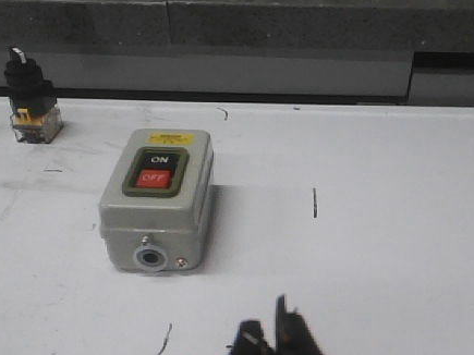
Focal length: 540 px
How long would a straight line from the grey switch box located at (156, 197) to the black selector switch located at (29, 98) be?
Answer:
19.8 cm
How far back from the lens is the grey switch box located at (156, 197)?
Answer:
31.0 cm
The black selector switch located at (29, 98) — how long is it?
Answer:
7.1 cm
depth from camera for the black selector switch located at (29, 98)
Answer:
43.7 cm
